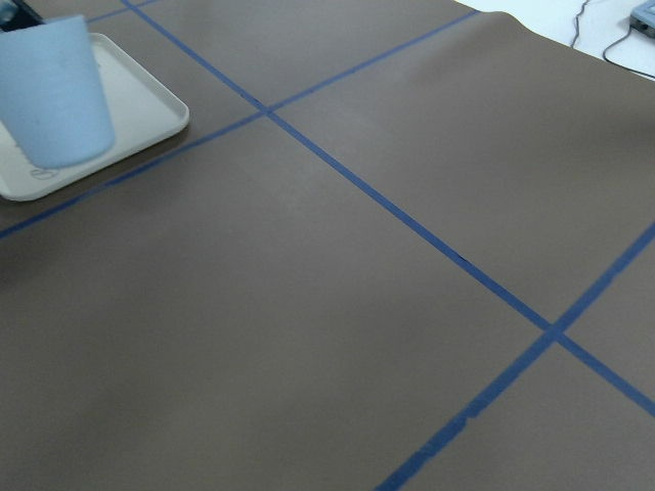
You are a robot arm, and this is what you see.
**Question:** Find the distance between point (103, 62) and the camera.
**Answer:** 0.67 m

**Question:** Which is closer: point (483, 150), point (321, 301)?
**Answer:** point (321, 301)

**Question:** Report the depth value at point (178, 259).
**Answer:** 0.43 m

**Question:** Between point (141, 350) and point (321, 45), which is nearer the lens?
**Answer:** point (141, 350)

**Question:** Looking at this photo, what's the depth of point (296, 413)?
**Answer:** 0.33 m

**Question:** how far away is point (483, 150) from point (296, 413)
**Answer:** 0.34 m

